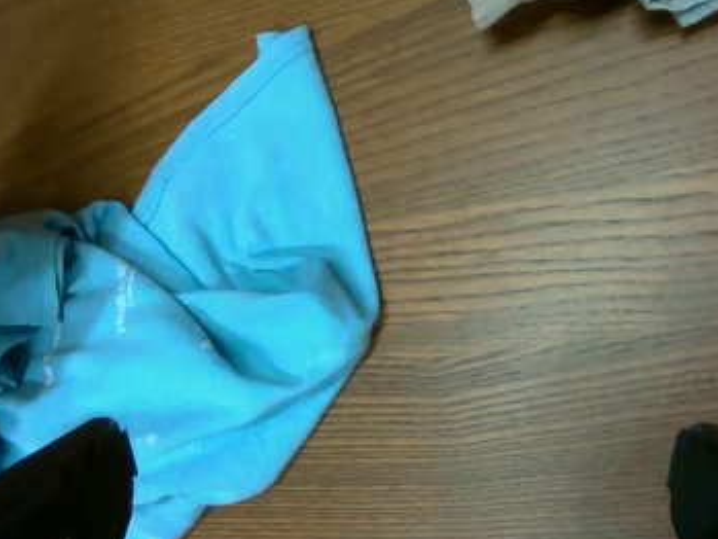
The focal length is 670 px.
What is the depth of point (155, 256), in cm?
38.9
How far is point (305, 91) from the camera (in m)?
0.37
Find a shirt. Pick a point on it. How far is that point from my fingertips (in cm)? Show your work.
Where the fingertips would meet: pixel (397, 457), depth ≈ 9.5 cm
Shirt: pixel (177, 340), depth ≈ 34.3 cm
Ahead = object depth − fingertip depth = 34.3 − 9.5 = 24.8 cm
Right of the fingertips ≈ -11.3 cm
Down from the fingertips ≈ 3.1 cm
Straight-line distance = √(ahead² + right² + down²) = √(24.8² + (-11.3)² + 3.1²) = 27.4 cm
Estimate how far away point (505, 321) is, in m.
0.33
